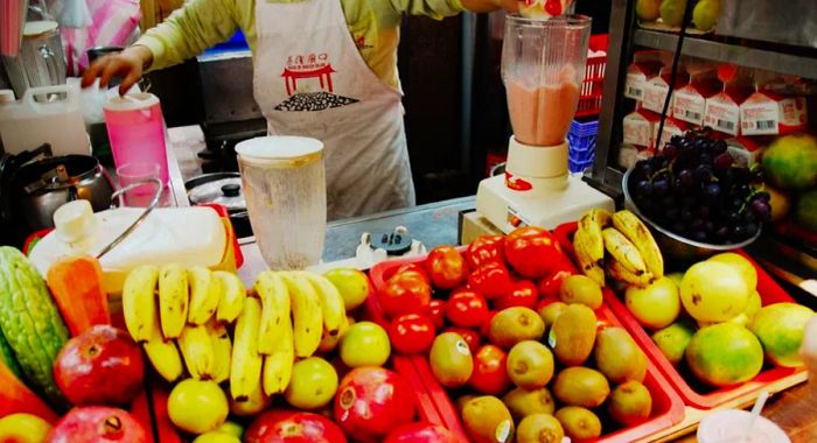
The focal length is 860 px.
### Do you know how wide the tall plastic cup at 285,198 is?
About 0.13 m across.

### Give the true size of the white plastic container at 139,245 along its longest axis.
It's about 0.28 m long.

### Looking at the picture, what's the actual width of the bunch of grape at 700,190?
About 0.17 m, judging by the image.

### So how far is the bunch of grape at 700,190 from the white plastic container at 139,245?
Approximately 0.88 m.

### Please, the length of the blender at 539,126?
About 0.39 m, I think.

